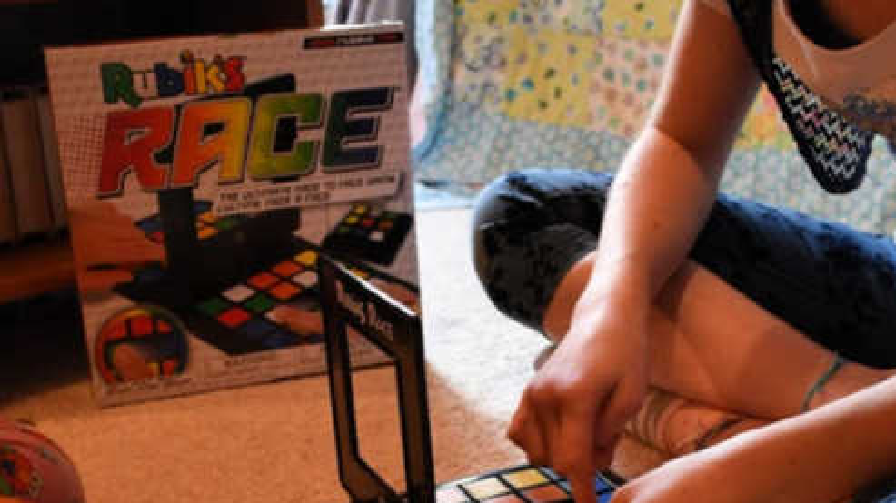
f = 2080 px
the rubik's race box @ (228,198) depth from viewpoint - 154 cm
